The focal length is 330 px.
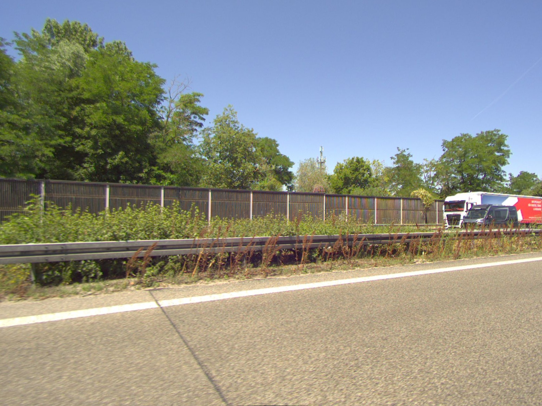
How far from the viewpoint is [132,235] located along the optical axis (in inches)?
257

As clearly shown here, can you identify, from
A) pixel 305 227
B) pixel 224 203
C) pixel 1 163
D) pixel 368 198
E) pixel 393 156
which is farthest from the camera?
pixel 393 156

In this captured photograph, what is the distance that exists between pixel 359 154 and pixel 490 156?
71.3 ft

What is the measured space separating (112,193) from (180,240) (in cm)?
2132

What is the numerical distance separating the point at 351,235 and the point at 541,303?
15.1ft

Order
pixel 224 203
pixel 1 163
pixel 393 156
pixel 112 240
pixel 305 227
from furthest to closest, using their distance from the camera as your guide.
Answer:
1. pixel 393 156
2. pixel 224 203
3. pixel 1 163
4. pixel 305 227
5. pixel 112 240

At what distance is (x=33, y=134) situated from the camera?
76.0 ft

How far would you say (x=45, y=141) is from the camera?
27617 mm

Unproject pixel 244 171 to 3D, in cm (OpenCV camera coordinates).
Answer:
(-268, -301, 3336)

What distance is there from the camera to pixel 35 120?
24074 mm

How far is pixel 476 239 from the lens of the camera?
11762mm

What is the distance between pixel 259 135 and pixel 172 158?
714 inches

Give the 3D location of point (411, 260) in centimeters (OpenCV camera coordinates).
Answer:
(387, 152, 914)

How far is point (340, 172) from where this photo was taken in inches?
1715

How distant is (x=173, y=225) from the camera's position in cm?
728

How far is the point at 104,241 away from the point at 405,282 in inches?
223

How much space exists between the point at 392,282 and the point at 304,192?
27567mm

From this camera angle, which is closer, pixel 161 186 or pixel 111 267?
pixel 111 267

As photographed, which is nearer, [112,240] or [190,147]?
[112,240]

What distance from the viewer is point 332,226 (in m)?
9.11

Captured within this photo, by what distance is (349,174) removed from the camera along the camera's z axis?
43.6m

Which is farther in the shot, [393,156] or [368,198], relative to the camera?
[393,156]

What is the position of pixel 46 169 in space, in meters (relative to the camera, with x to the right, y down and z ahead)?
(-16.42, -2.37, 24.80)
